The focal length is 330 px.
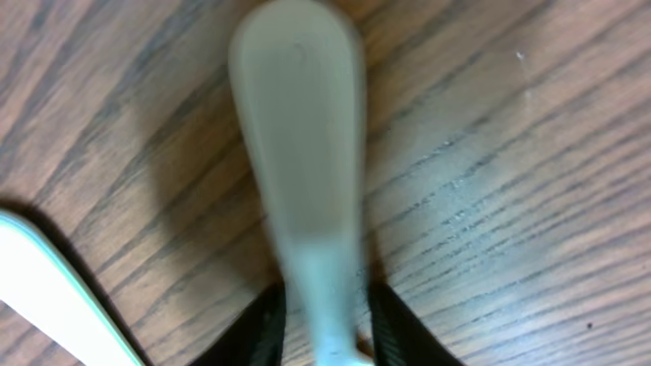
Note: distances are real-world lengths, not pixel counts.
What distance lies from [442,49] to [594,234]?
0.211 feet

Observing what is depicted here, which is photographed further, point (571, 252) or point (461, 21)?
point (571, 252)

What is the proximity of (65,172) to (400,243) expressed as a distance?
0.264ft

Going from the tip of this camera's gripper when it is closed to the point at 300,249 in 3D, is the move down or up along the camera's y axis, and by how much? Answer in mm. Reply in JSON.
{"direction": "up", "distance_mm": 18}

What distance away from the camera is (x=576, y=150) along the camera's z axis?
0.072 meters

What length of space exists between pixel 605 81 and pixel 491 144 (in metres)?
0.023

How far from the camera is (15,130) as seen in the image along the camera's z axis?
2.71 inches

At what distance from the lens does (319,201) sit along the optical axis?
75 mm

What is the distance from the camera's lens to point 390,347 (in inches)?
3.06

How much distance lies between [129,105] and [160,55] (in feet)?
0.042

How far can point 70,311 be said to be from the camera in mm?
94

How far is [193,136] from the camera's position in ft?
0.228

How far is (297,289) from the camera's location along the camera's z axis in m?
0.091

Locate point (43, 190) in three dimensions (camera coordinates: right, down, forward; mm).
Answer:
(-65, 2, 76)

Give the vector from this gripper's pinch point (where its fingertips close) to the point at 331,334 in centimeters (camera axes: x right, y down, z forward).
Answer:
(0.3, 1.2, 0.6)

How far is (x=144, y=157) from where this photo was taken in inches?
2.83

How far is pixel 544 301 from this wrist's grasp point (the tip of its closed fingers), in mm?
65

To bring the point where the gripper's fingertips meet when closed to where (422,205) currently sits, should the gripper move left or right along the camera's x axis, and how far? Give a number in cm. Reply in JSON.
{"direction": "right", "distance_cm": 2.4}

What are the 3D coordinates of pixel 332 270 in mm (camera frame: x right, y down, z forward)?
(3, 23, 87)

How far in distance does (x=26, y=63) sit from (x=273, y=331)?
0.258ft

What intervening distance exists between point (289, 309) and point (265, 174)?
46mm

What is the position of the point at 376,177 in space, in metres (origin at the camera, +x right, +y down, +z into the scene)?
(0.012, -0.001, 0.075)

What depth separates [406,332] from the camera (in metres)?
0.065

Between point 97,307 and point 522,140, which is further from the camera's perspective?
point 97,307
